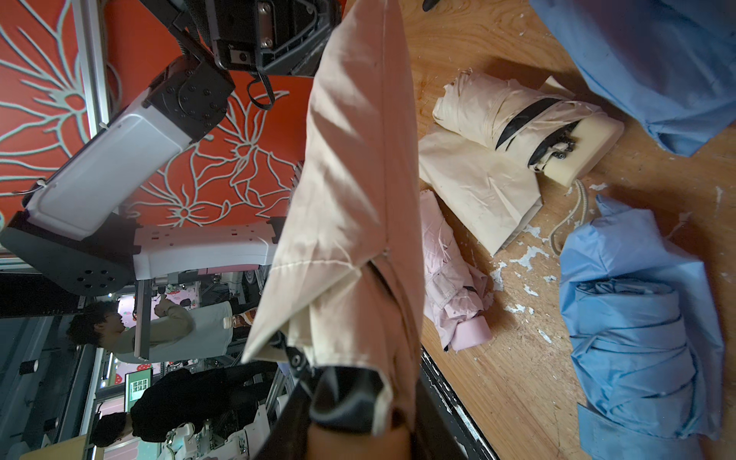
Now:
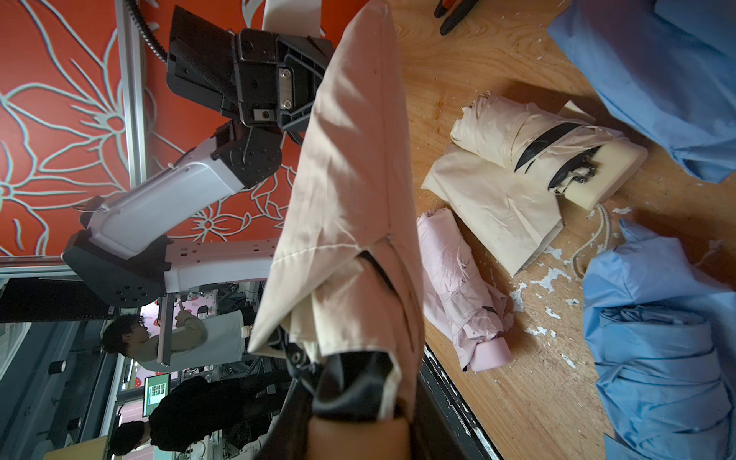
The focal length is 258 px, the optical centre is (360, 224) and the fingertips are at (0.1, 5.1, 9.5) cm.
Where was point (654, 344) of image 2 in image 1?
[626, 314]
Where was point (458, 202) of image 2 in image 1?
[440, 183]
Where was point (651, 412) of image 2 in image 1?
[621, 380]
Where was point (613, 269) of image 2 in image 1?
[589, 243]
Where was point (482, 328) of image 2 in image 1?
[462, 308]
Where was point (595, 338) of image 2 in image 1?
[571, 312]
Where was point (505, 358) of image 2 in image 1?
[484, 336]
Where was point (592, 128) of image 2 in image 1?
[571, 103]
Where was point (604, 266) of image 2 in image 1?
[581, 241]
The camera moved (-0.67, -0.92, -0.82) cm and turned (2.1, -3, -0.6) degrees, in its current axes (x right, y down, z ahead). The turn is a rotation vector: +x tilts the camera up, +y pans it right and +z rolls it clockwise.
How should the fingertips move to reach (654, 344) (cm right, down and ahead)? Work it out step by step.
In image 1: (626, 314)
Lens distortion: small, but non-square pixels can throw off triangulation
Depth by eye ≈ 16.6 cm
Right of the camera ≈ 19.0 cm
Down from the camera ≈ 7.2 cm
From the fingertips = (right, down, depth) - fingertips = (19.0, 7.2, 16.6) - (0.1, 5.1, 9.5) = (18.9, 2.1, 7.1) cm
Would the fingertips close on that exact spot? no
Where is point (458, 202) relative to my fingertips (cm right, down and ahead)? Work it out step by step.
In image 1: (440, 183)
Lens distortion: small
Corrected for the turn = (440, 183) rotated by (-2.1, 3, 0.6) degrees = (455, 193)
Parallax in y = 193 - 202 = -9 px, too small to triangulate
Depth by eye ≈ 32.1 cm
Right of the camera ≈ 12.3 cm
Down from the camera ≈ -2.5 cm
From the fingertips = (right, down, depth) - fingertips = (12.3, -2.5, 32.1) - (0.1, 5.1, 9.5) = (12.2, -7.6, 22.6) cm
Would the fingertips close on that exact spot? no
